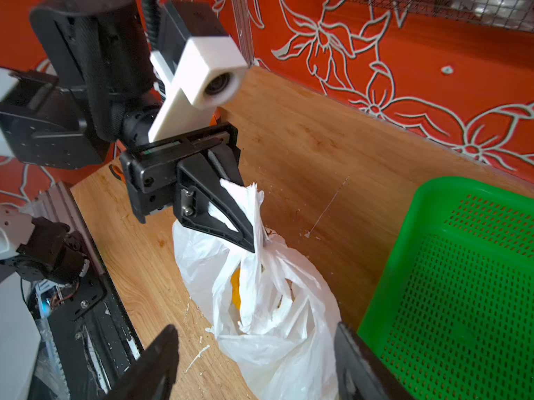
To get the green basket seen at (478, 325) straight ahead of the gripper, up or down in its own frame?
down
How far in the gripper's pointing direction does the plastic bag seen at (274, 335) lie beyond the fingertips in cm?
5.2
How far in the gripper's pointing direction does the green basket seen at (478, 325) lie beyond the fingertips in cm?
16.9
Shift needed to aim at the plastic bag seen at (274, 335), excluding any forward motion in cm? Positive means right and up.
[+1.2, -7.3]
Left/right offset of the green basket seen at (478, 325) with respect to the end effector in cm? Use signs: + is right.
+32.0
